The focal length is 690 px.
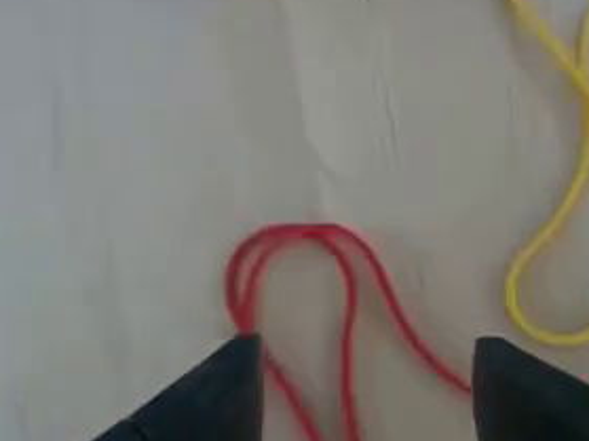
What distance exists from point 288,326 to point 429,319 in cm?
2.9

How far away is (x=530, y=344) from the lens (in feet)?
0.44

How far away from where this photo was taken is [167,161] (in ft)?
0.50

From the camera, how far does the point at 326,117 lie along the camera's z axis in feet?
0.48

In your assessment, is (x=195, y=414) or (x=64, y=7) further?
(x=64, y=7)

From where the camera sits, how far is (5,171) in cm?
15.8

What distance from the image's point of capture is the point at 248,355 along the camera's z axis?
9.8 centimetres

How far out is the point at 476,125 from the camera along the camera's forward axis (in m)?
0.14

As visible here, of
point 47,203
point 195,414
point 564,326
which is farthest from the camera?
point 47,203

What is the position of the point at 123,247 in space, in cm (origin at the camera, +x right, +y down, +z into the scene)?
(-3.7, 0.6, 15.0)

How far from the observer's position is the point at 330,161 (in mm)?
146

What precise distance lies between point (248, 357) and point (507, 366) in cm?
3.7

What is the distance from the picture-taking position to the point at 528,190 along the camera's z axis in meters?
0.14

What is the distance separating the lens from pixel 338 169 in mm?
145

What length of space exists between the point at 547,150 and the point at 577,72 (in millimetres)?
17

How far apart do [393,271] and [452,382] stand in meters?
0.03

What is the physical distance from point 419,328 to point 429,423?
19 mm

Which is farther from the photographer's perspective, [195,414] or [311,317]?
[311,317]

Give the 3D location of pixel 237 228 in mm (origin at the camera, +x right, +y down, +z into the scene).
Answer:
(-12, 2, 147)

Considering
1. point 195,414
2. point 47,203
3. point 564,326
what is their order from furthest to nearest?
point 47,203
point 564,326
point 195,414

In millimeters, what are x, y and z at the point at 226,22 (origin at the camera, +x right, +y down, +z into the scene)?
(-15, -44, 155)

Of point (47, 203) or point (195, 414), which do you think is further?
point (47, 203)
